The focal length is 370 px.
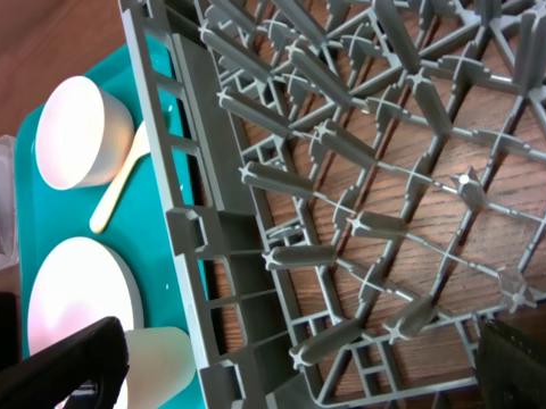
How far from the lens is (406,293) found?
0.236 metres

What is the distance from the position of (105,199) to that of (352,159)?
0.297 metres

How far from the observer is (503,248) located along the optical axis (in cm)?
21.6

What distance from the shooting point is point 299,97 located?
0.287 metres

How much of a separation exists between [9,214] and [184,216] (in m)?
0.417

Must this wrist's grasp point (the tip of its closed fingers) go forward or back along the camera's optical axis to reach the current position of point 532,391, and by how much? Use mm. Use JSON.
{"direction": "back", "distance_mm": 25}

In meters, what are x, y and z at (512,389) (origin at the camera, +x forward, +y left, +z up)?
(0.077, -0.053, -0.041)

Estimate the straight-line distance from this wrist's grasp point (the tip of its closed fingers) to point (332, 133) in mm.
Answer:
120

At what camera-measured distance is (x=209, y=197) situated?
26.9 centimetres

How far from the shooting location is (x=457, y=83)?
0.720 feet

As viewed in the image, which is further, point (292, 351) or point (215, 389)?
point (215, 389)

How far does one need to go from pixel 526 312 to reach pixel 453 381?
60mm

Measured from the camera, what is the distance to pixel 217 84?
330mm

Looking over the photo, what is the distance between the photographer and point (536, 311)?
20.4cm

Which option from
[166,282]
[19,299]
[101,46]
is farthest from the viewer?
[19,299]

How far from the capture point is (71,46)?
0.509 m

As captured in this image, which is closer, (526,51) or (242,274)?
(526,51)

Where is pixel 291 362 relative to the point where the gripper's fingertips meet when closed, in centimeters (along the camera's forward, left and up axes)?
(17.2, -0.7, -8.0)

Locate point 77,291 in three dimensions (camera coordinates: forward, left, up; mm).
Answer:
(433, 220, -99)

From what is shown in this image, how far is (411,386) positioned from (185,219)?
184mm

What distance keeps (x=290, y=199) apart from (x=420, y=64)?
0.453ft

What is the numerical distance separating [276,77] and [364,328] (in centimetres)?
20.6

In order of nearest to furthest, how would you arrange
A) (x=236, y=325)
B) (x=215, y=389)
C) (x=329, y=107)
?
(x=215, y=389) → (x=329, y=107) → (x=236, y=325)

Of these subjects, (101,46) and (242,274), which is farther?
(101,46)

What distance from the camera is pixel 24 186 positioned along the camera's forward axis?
516 millimetres

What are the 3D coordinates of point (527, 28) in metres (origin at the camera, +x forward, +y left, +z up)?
(0.149, -0.109, 0.075)

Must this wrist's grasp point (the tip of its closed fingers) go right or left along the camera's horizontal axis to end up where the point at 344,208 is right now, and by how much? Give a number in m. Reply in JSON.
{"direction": "right", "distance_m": 0.041}
